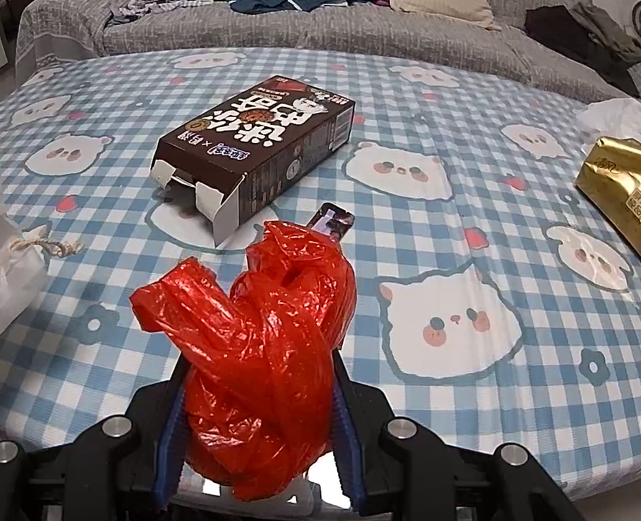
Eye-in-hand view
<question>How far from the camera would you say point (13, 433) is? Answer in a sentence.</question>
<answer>Measured from the camera, point (13, 433) is 150 millimeters away.</answer>
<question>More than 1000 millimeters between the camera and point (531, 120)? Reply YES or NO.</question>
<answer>NO</answer>
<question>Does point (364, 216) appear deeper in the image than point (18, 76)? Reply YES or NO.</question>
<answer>NO</answer>
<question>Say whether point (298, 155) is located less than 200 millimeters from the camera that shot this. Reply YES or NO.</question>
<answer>NO</answer>
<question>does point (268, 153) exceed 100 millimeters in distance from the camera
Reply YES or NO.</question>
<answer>YES</answer>
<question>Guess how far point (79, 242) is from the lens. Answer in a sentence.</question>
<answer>Point (79, 242) lies at roughly 249 millimeters from the camera.</answer>
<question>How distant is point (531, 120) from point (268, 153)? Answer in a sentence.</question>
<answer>Measured in 3D, the distance from point (268, 153) to point (531, 120) is 419 millimeters.</answer>
